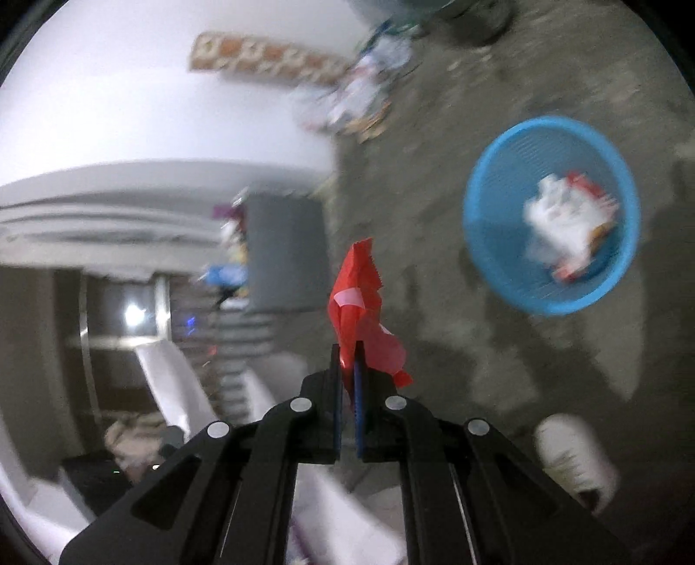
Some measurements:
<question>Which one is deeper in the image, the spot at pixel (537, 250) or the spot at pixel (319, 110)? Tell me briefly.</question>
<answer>I think the spot at pixel (319, 110).</answer>
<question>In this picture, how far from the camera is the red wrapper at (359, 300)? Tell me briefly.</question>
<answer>Roughly 11.5 cm.</answer>
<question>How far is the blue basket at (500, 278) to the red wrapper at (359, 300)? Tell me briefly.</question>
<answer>roughly 29.6 cm</answer>
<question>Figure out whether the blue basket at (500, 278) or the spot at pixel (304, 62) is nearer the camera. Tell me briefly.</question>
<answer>Going with the blue basket at (500, 278).</answer>
